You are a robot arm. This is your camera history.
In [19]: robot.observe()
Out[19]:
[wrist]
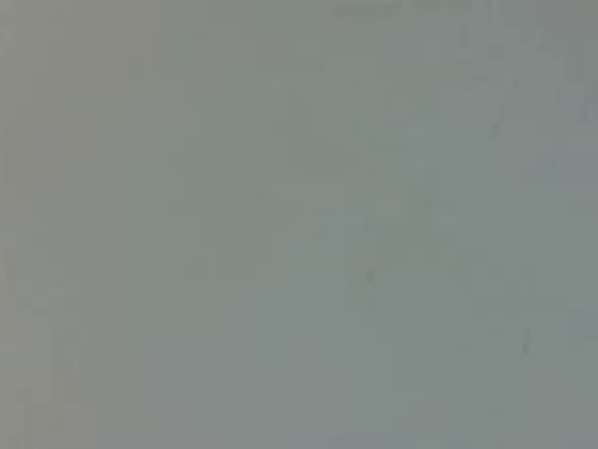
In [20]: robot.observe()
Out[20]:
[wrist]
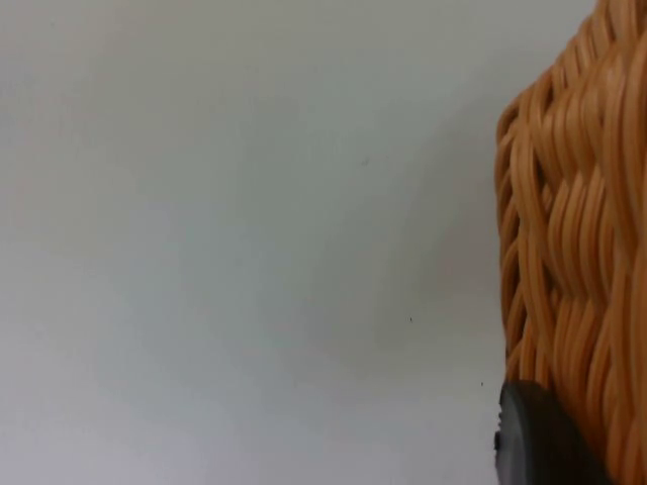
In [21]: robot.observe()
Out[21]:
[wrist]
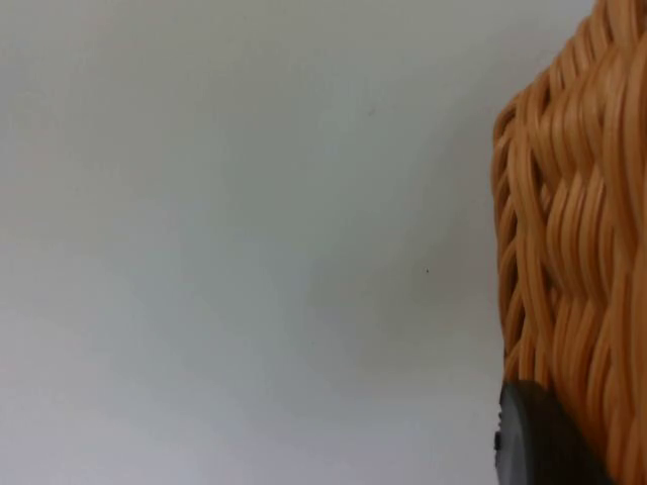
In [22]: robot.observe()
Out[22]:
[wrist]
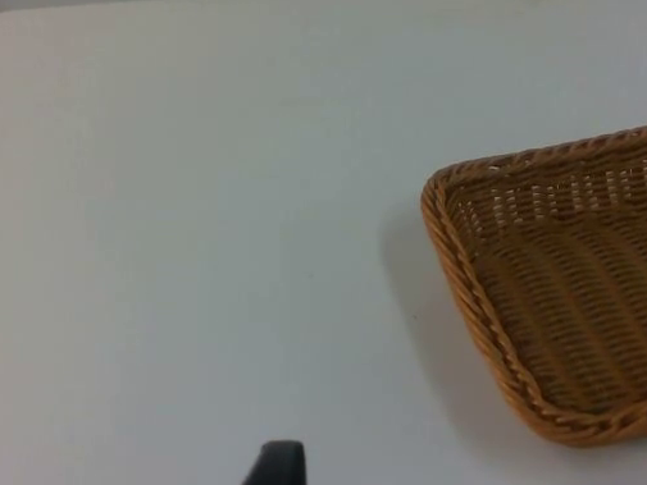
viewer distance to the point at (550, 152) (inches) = 19.8
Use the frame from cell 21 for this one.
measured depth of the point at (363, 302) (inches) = 11.0
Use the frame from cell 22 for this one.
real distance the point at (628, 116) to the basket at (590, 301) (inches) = 8.2
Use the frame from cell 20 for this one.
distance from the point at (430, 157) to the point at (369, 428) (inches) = 5.4
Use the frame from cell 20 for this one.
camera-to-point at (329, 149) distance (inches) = 11.4
